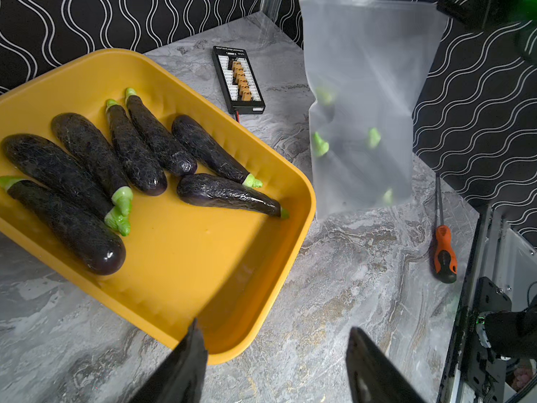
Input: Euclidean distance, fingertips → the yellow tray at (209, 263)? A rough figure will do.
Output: Distance is 25 cm.
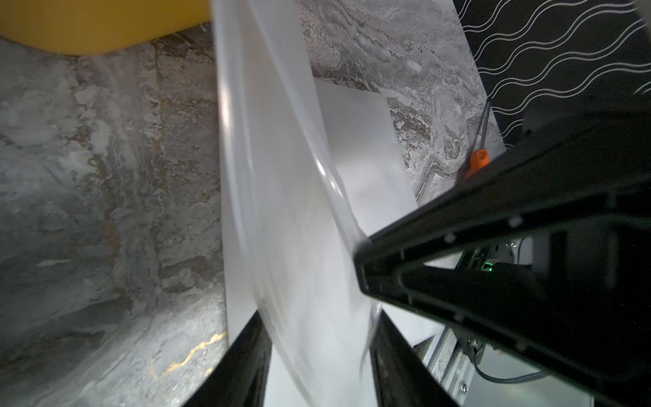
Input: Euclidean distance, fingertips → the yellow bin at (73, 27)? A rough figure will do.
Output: Distance is 16 cm.
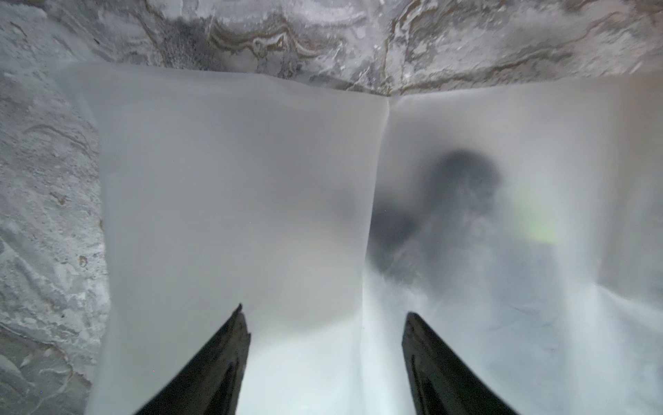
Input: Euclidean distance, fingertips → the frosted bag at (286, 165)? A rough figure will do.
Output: Distance is 10 cm.
